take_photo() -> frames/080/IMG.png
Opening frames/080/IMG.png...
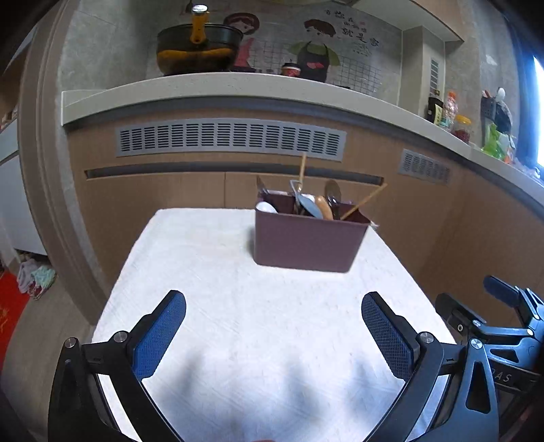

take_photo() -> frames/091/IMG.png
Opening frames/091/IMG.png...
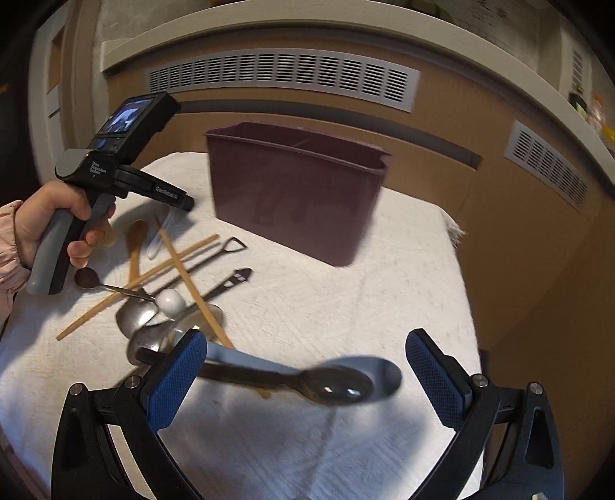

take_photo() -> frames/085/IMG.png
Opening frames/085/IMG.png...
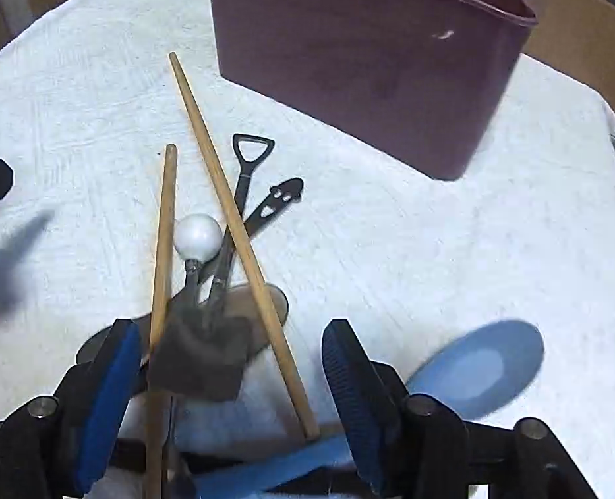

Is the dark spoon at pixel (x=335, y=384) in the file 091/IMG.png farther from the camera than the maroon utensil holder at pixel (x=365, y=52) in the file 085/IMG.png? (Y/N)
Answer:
N
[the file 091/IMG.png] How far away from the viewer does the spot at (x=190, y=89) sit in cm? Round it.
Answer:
36
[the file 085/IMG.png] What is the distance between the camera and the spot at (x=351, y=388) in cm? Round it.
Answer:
9
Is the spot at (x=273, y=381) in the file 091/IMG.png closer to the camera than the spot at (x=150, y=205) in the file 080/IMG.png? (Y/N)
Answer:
Y
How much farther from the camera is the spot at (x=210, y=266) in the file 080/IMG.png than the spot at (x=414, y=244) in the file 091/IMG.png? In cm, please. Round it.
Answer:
6
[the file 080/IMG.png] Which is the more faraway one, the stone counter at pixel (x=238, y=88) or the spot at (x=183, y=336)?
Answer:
stone counter at pixel (x=238, y=88)
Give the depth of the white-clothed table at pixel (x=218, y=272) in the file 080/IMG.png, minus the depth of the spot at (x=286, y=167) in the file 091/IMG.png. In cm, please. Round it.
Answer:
14
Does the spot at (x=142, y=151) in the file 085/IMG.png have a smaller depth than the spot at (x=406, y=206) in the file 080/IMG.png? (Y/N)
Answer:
Y
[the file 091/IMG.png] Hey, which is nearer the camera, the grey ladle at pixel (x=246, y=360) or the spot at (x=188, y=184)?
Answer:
grey ladle at pixel (x=246, y=360)
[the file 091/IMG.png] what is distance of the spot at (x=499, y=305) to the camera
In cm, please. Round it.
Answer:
48
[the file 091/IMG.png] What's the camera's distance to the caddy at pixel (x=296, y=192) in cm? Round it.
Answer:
20
